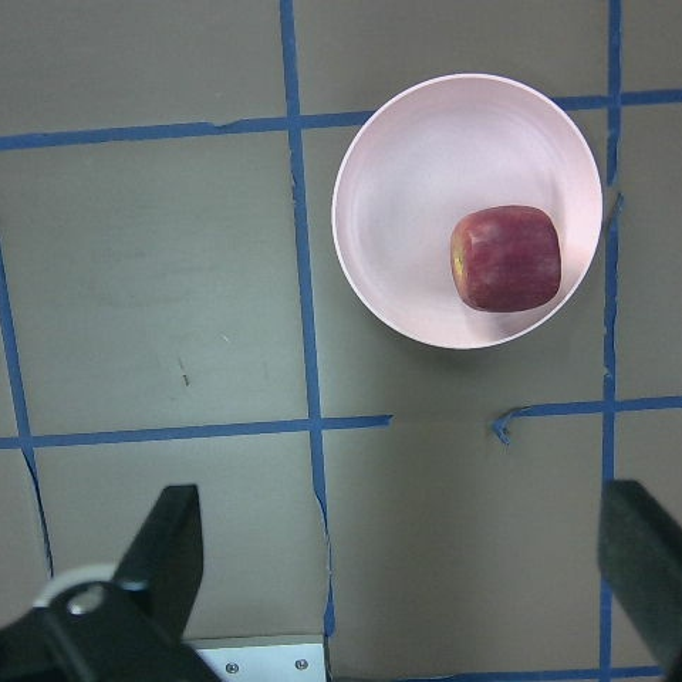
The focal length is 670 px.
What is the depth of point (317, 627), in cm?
57.6
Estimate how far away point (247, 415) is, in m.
0.539
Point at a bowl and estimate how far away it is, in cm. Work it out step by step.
Pixel: (463, 142)
Opposite edges: (467, 74), (467, 347)
Size in the image = 347 − 74 = 273 px
Real size ≈ 19.6 cm
Depth = focal length × real size ÷ size in the image = 670 × 19.6 ÷ 273 = 48.1 cm
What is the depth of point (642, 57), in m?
0.487
